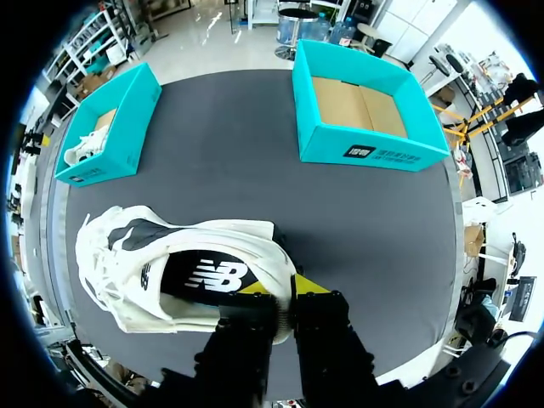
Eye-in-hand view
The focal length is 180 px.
Need depth of the point at (178,310) from the camera. Use cm. Tell me briefly. 10.5 cm.
Please tell me the depth of the point at (334,233) as seen from the camera. Use cm. Tell me briefly. It's about 36.9 cm away.
Quick one: depth of the point at (180,149) in cm? Tell me briefly. The point at (180,149) sits about 35.8 cm away.
Figure out whether the point at (185,84) or the point at (390,139) is nearer the camera. Tell me briefly. The point at (390,139) sits closer.
